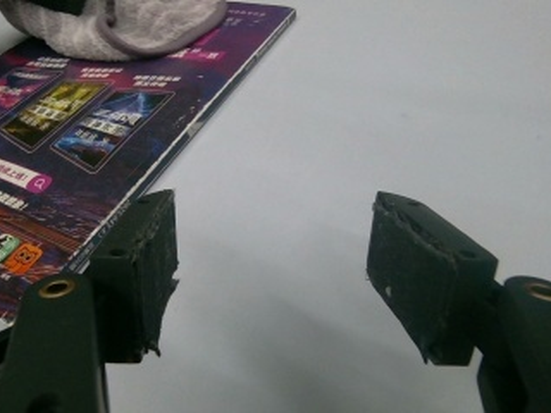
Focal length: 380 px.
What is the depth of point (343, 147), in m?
0.178
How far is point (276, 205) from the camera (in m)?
0.159
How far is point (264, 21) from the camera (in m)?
0.262
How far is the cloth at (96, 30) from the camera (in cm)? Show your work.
True size ≈ 13.8 cm
Opposite edges: (21, 30), (209, 30)
Size in the image = 209 − 21 = 188 px
Depth = focal length × true size / size in the image = 380 × 13.8 / 188 = 27.9 cm
